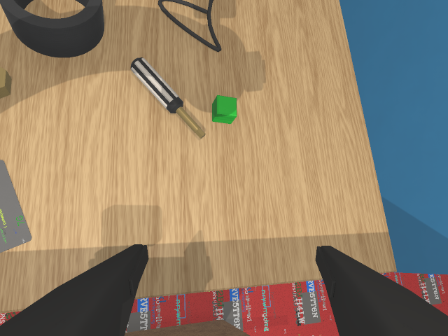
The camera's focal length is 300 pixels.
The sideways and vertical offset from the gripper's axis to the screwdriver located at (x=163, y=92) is 79 millimetres to the left and 18 millimetres up.
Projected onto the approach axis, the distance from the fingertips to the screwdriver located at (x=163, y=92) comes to 269 millimetres.
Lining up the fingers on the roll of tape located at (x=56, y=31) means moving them 178 millimetres to the left and 81 millimetres up.
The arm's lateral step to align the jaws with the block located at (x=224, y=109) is 8 millimetres to the left.
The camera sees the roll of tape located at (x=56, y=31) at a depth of 306 millimetres.
